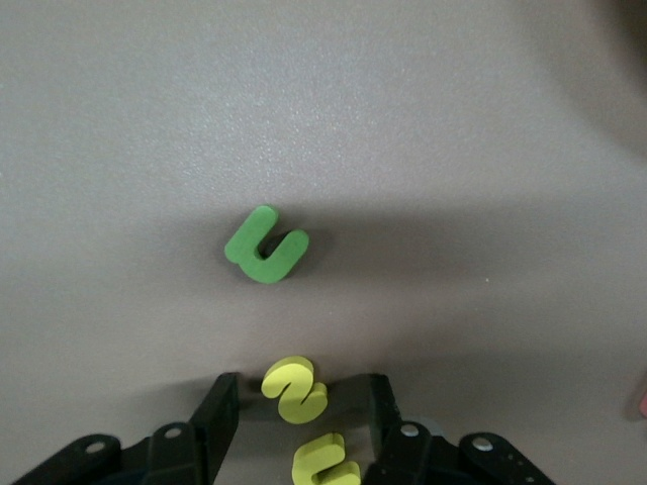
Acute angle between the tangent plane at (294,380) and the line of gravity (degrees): 85
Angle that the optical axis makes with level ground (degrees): 82
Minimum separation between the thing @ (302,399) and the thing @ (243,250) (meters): 0.030
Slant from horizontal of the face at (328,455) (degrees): 2
